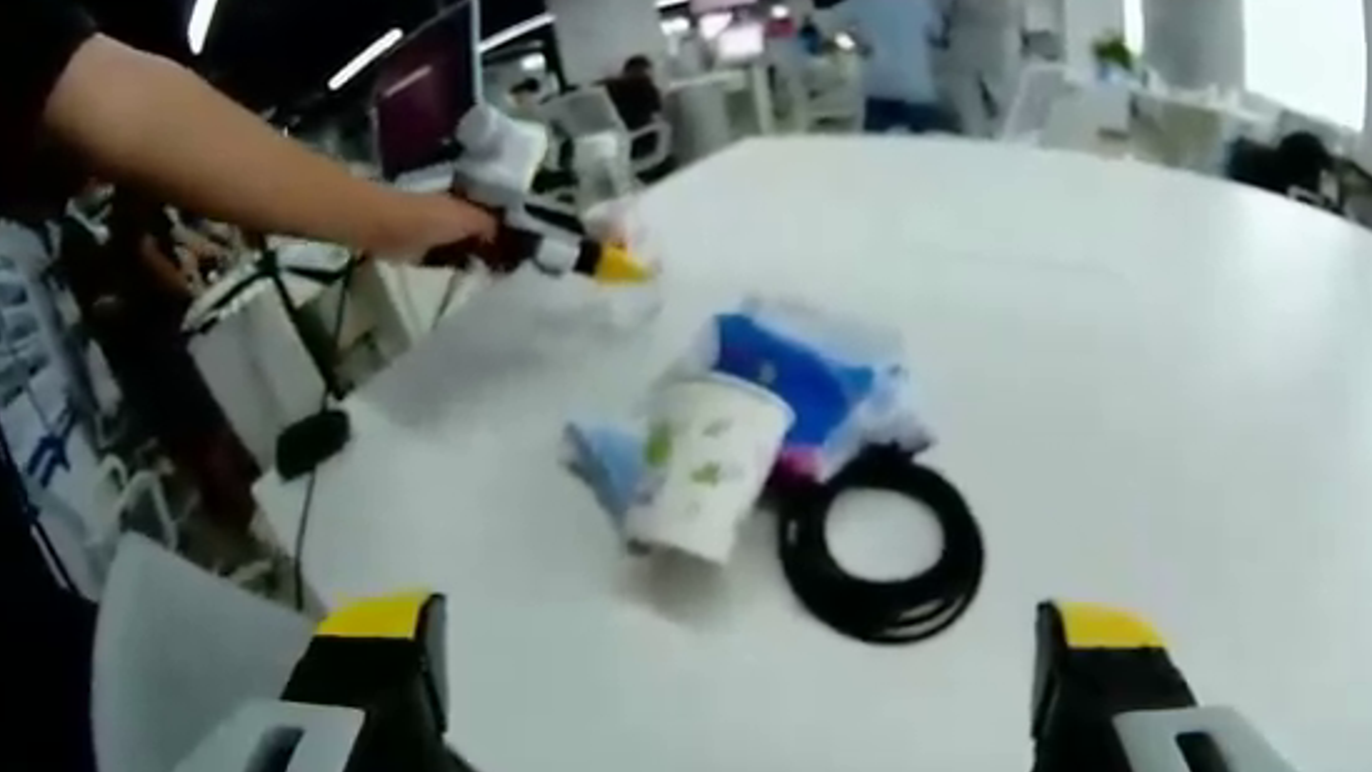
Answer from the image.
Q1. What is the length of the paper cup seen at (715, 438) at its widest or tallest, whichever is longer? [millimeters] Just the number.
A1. 81

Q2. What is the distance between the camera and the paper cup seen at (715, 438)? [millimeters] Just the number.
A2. 236

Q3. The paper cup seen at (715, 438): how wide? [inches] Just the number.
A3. 2.3

